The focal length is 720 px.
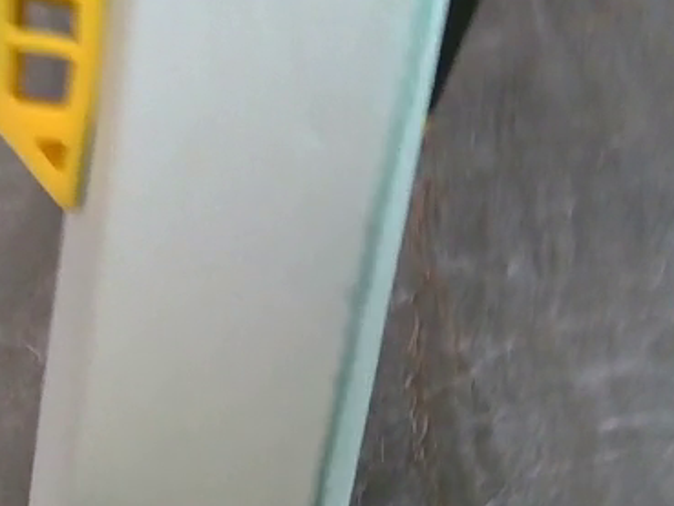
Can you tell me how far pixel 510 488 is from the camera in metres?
0.19

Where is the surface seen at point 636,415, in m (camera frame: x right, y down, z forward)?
(0.075, 0.041, 0.186)

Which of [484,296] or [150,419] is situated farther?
[484,296]

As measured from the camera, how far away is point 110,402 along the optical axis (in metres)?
0.09

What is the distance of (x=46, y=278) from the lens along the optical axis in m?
0.25

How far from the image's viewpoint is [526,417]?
0.19 metres

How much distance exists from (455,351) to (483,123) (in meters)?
0.07

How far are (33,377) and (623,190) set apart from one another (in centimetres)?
19.4

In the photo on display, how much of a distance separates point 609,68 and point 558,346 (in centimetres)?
8.6

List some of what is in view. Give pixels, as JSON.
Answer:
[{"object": "paper box", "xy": [238, 313]}]

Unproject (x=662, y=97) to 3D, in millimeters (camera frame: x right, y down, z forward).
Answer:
(92, -44, 216)

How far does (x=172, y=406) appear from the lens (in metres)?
0.09

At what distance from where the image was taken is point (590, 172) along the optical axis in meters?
0.21

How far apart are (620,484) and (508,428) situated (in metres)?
0.03

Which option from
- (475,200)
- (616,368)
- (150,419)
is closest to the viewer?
(150,419)

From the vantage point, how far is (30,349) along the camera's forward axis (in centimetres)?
24.0

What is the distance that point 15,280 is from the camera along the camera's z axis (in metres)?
0.25

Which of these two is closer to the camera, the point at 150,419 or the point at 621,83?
the point at 150,419
